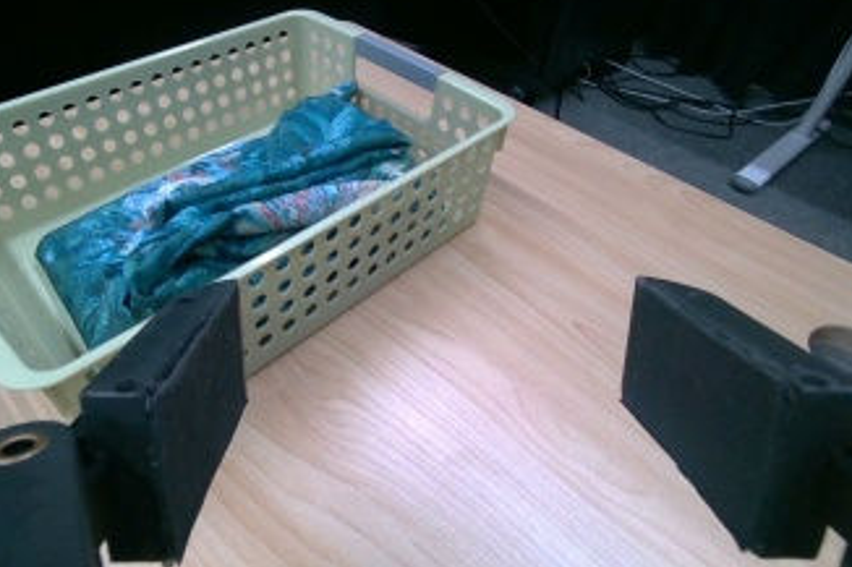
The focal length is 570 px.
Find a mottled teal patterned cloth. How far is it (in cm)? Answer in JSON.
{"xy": [171, 236], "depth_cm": 24.1}
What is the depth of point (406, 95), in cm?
41.8
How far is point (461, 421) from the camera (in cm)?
28.6
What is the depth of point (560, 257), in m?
0.372
